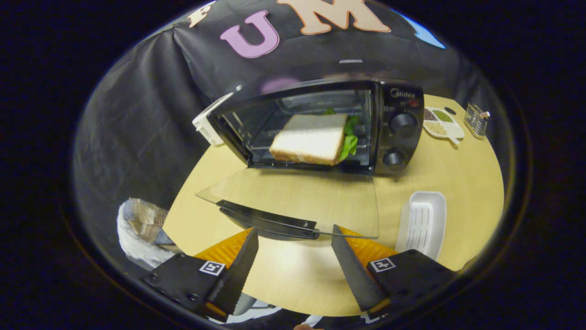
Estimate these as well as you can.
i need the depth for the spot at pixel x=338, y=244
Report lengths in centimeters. 11.7 centimeters
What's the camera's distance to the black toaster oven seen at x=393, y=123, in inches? 5.5 inches
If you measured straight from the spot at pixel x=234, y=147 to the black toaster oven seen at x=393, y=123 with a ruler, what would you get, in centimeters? 27.8 centimeters
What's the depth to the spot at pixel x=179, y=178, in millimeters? 631 millimeters
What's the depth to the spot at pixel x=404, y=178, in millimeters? 227 millimeters
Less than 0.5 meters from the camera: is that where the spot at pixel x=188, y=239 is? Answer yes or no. Yes
